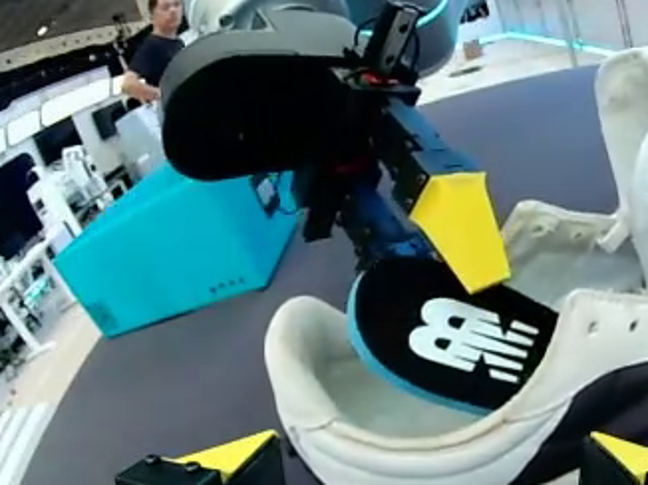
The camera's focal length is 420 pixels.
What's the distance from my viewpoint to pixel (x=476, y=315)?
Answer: roughly 5.3 inches
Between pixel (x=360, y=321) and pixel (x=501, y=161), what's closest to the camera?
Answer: pixel (x=360, y=321)
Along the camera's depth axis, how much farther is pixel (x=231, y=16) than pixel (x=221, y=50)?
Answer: roughly 2.7 inches
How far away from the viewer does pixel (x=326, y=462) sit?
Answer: roughly 5.3 inches
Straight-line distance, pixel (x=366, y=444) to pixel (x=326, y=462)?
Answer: roughly 0.8 inches
